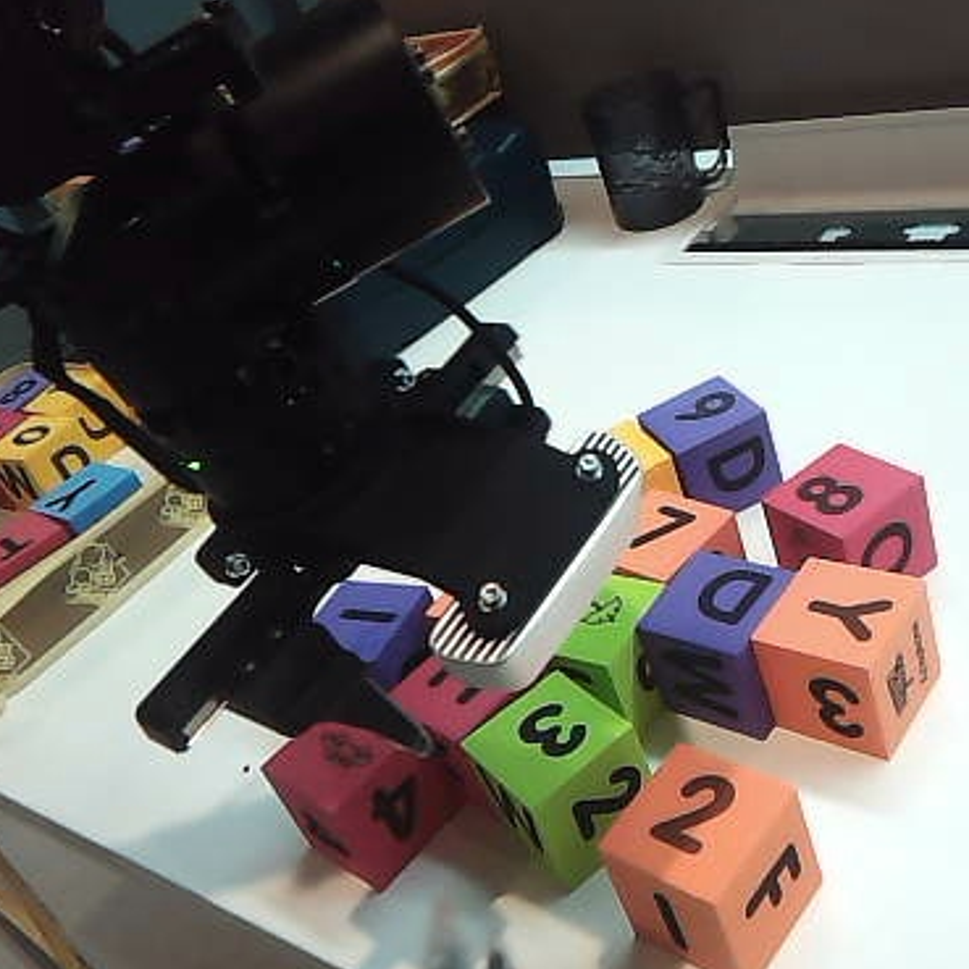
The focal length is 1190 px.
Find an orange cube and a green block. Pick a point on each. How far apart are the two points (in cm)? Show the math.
Orange cube: pixel (712, 865), depth ≈ 38.4 cm
Green block: pixel (560, 760), depth ≈ 44.1 cm
Difference in the image plane ≈ 5.5 cm
Depth difference = 44.1 − 38.4 = 5.7 cm
Total distance = √(difference in the image plane² + depth difference²) = √(5.5² + 5.7²) = 7.9 cm
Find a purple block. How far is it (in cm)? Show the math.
Position in the image: (712, 605)
Edge pixels: (701, 717), (721, 555)
Apparent span = √((721 − 701)² + (717 − 555)²) = 163 px
Physical span ≈ 6.8 cm
Depth = focal length × physical span / apparent span = 1190 × 6.8 / 163 = 49.6 cm
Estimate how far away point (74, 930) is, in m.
1.526
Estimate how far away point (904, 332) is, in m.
0.703
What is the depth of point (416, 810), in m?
0.485
